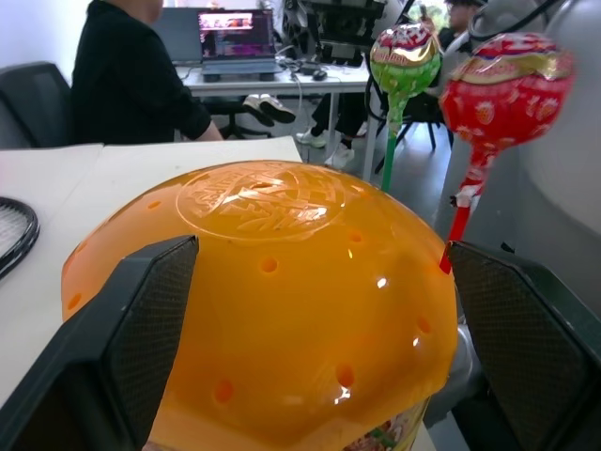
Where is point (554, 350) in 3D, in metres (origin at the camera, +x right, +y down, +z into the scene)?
(0.044, 0.022, 0.063)

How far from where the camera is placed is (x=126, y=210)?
0.146 meters

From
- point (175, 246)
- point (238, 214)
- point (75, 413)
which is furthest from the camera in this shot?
point (238, 214)

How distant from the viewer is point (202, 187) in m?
0.147

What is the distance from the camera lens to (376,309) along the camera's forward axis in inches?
4.20

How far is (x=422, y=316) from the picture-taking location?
11.1cm

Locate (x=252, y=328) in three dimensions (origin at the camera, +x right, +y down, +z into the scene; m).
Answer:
(-0.012, 0.027, 0.097)

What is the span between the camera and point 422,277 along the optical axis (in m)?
0.117

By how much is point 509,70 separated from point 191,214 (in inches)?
4.98

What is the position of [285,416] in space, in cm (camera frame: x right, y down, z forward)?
(-0.4, 4.8, 9.2)

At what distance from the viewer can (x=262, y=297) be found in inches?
4.00

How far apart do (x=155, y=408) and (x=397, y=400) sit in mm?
65

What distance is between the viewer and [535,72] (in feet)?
0.427

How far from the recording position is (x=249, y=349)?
0.094m

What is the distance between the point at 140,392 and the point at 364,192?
4.36 inches

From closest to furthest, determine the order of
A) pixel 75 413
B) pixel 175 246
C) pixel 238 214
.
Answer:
pixel 75 413 → pixel 175 246 → pixel 238 214

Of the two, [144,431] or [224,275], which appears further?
[224,275]

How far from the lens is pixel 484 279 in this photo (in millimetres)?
86

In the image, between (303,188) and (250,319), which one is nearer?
(250,319)

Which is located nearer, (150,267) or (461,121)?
(150,267)

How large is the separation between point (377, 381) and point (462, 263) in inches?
1.54
